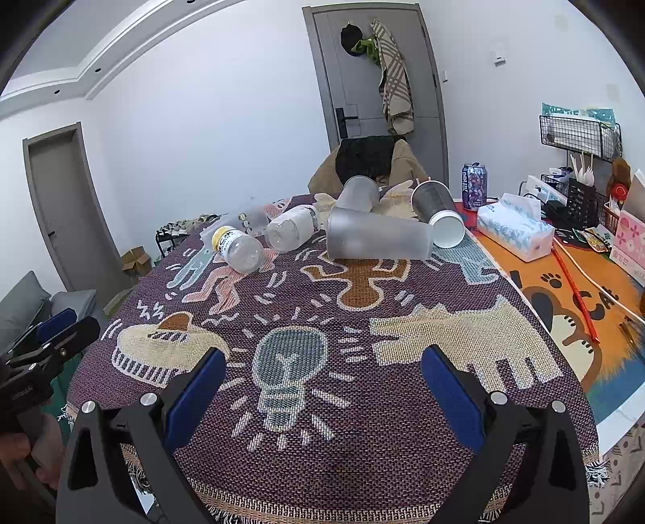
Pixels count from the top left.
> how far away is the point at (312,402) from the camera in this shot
roughly 0.2 m
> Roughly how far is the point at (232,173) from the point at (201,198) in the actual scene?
roughly 0.4 m
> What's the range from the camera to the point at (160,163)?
roughly 1.7 m
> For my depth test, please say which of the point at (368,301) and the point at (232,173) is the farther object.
the point at (232,173)
